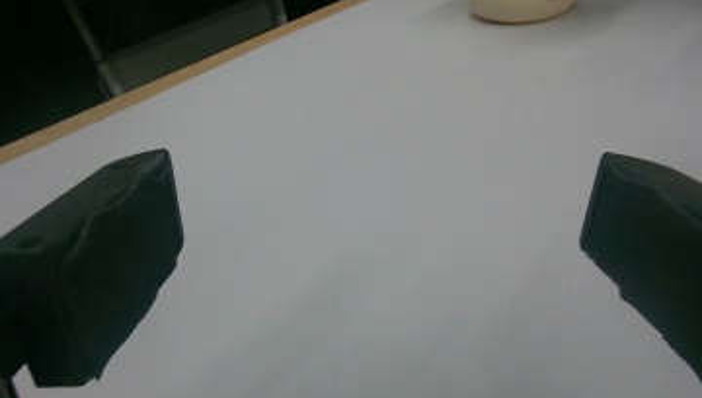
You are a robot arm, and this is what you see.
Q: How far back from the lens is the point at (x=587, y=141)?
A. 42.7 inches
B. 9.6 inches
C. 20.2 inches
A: B.
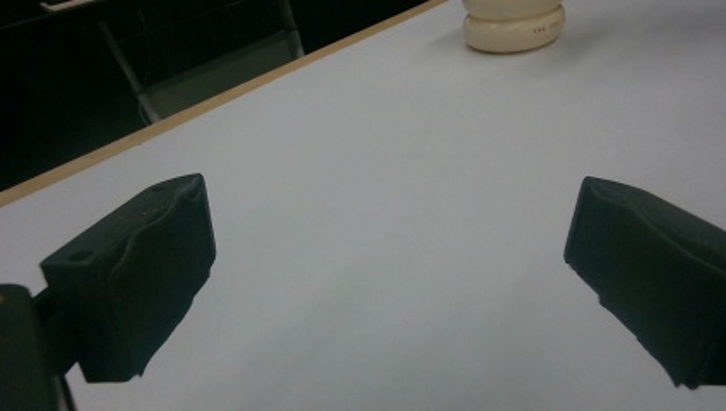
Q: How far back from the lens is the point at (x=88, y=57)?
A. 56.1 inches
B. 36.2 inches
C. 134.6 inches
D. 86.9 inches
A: A.
